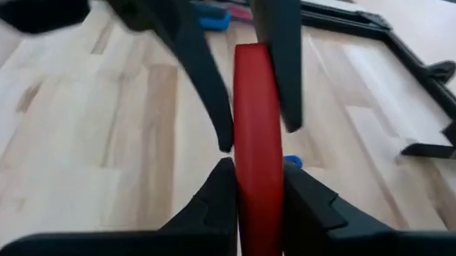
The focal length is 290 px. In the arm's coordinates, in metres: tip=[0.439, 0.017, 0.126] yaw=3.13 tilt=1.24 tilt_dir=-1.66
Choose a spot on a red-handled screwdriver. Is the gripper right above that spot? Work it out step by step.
Red-handled screwdriver: pixel (257, 196)
Spot straight below the gripper: (261, 172)
Gap right in the image ≈ -0.008 m
Gap up in the image ≈ -0.023 m
Image right, in the arm's axes = (cos(yaw), sin(yaw)) = (cos(3.13), sin(3.13)) = (-1.000, 0.012)
Image up, in the arm's axes = (-sin(yaw), cos(yaw)) = (-0.012, -1.000)
Move = gap right × image right + gap up × image up = -0.008 × (-1.000, 0.012) + (-0.023) × (-0.012, -1.000) = (0.008, 0.023) m
New position = tip + move = (0.439, 0.017) + (0.008, 0.023) = (0.447, 0.040) m
Distance to move = √(0.008² + 0.023²) = 0.024 m
Lined up (within 0.02 m)? 0.024 ≥ 0.02, so no
